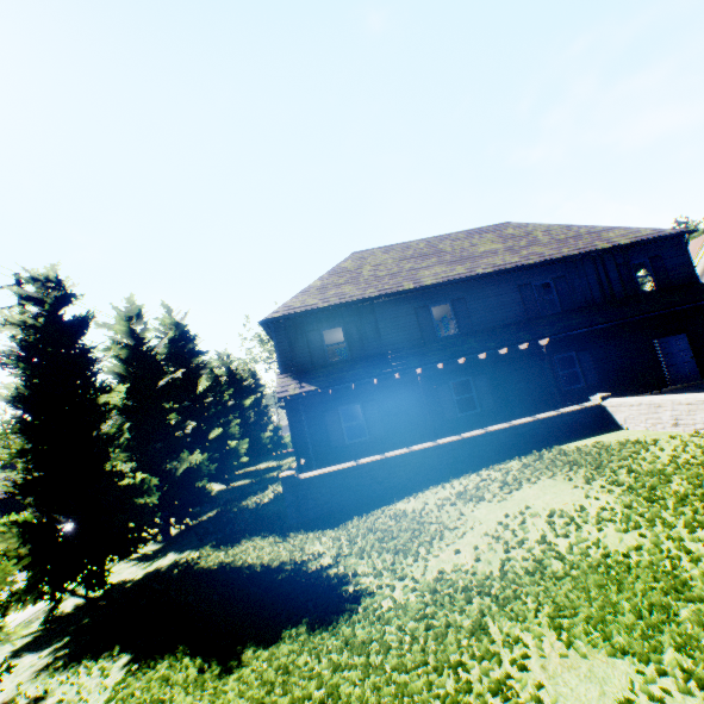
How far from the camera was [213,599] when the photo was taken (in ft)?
26.6

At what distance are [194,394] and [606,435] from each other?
68.8 feet

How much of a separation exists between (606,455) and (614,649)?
6.48m

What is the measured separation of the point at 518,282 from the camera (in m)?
17.7

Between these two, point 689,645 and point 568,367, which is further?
point 568,367

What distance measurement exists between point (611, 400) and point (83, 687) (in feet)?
46.4

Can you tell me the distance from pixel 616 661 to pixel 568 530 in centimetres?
268

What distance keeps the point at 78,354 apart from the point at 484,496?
12.4 m

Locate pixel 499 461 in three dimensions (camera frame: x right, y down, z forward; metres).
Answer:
(4.30, 3.20, 11.02)

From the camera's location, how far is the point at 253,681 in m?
4.73

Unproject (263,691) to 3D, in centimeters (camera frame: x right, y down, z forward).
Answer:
(-105, 404, 445)

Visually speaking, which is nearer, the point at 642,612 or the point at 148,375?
the point at 642,612

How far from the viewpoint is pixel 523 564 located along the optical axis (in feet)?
17.2

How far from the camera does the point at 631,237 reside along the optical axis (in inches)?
731

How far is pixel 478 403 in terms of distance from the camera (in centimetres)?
1666

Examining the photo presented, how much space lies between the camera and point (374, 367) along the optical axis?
1582 cm

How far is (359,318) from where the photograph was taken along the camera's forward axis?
17.0 metres

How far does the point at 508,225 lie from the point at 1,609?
1062 inches

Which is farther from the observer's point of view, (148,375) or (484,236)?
(484,236)

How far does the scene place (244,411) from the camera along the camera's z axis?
3501 centimetres

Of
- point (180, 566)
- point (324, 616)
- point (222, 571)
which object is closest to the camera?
point (324, 616)

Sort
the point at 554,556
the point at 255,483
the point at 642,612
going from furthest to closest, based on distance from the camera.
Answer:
the point at 255,483 > the point at 554,556 > the point at 642,612

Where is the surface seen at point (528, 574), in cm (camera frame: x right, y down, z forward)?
(230, 291, 489)
